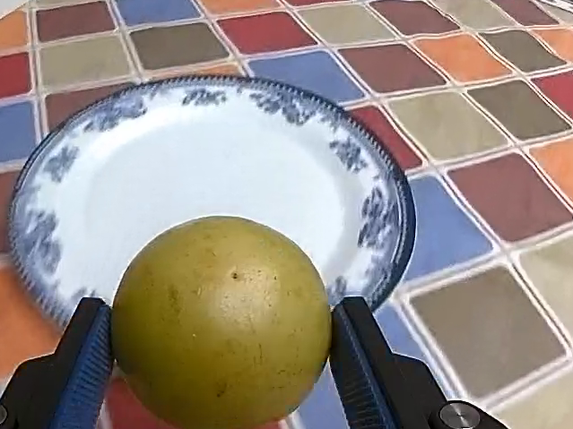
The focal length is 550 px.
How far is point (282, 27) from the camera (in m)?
0.461
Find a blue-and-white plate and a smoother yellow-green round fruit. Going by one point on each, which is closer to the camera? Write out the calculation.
Blue-and-white plate: pixel (166, 153), depth ≈ 33.2 cm
Smoother yellow-green round fruit: pixel (221, 306), depth ≈ 10.3 cm
Depths: 10.3 < 33.2
Closer: smoother yellow-green round fruit
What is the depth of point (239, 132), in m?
0.346
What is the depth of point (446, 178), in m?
0.324
